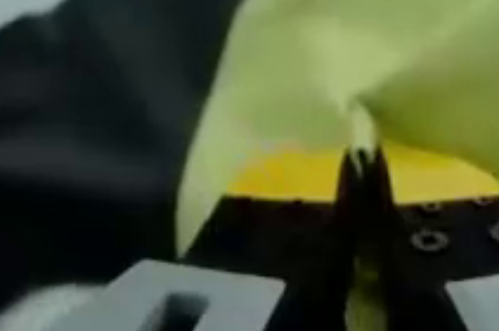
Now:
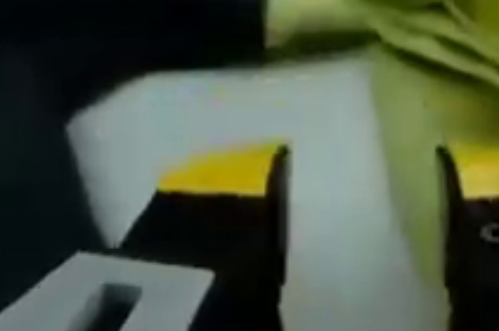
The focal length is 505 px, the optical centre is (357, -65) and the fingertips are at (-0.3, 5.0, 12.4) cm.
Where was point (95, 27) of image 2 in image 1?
out of view
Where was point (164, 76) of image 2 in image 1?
[66, 288]
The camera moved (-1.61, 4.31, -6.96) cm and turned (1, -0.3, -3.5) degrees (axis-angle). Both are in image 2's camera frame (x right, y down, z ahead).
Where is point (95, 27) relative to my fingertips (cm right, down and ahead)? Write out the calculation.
In image 1: out of view, so can't triangulate
Depth ~ 16.6 cm
Right of the camera ~ -9.7 cm
Down from the camera ~ 3.4 cm
Offset = (right, down, depth) - fingertips = (-9.7, 3.4, 16.6) - (-0.3, 5.0, 12.4) = (-9.4, -1.6, 4.2) cm
Between the fingers? no
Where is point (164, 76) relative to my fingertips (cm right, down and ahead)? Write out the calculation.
In image 1: (66, 288)
Lens distortion: too large to triangulate
Depth ~ 16.8 cm
Right of the camera ~ -7.0 cm
Down from the camera ~ 5.1 cm
Offset = (right, down, depth) - fingertips = (-7.0, 5.1, 16.8) - (-0.3, 5.0, 12.4) = (-6.7, 0.1, 4.4) cm
Between the fingers? no
